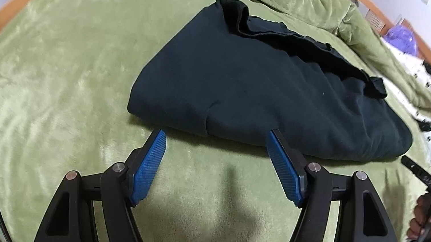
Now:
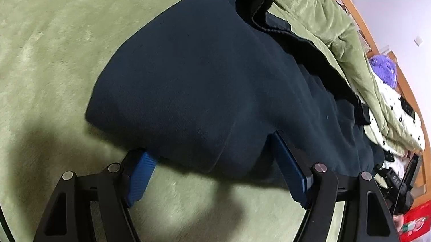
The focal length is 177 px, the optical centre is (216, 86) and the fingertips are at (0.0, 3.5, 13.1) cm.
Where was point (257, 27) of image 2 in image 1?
[244, 35]
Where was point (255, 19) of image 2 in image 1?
[241, 30]
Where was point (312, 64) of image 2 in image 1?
[305, 53]
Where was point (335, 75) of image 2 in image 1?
[329, 58]
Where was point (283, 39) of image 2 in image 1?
[272, 39]
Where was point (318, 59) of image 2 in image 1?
[309, 47]
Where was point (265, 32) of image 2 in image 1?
[251, 37]
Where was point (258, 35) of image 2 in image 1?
[246, 41]
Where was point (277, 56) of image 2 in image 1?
[265, 55]
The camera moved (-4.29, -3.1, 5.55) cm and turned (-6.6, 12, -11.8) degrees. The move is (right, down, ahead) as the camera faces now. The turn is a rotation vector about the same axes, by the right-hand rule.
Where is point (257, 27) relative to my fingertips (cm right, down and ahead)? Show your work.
Match in image 1: (244, 35)
Lens distortion: small
Without the rotation = (244, 35) rotated by (6.6, -12, 11.8) degrees = (219, 16)
Shift in x = 219 - 257 = -38 px
Pixels from centre = 219 - 216 = 3 px
Depth = (focal length * move right - pixels from centre * move ahead) / shift = (177 * (-4.29) - 3 * 5.55) / (-38) = (-759.33 - 16.65) / (-38) = -775.98 / (-38) = 20.4 cm
Right of the camera ~ 5.1 cm
Down from the camera ~ -7.3 cm
Offset = (right, down, depth) - fingertips = (5.1, -7.3, 20.4) - (0.0, 3.5, 13.1) = (5.1, -10.8, 7.3) cm
Would the fingertips close on that exact spot? no
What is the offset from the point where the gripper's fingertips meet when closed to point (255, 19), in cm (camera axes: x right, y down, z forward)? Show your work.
Match in image 1: (241, 30)
Lens distortion: small
Without the rotation = (241, 30) rotated by (6.6, -12, 11.8) degrees = (218, 10)
Shift in x = 218 - 255 = -37 px
Pixels from centre = 218 - 216 = 2 px
Depth = (focal length * move right - pixels from centre * move ahead) / shift = (177 * (-4.29) - 2 * 5.55) / (-37) = (-759.33 - 11.1) / (-37) = -770.43 / (-37) = 20.8 cm
Right of the camera ~ 4.9 cm
Down from the camera ~ -8.5 cm
Offset = (right, down, depth) - fingertips = (4.9, -8.5, 20.8) - (0.0, 3.5, 13.1) = (4.9, -12.0, 7.7) cm
Would the fingertips close on that exact spot? no
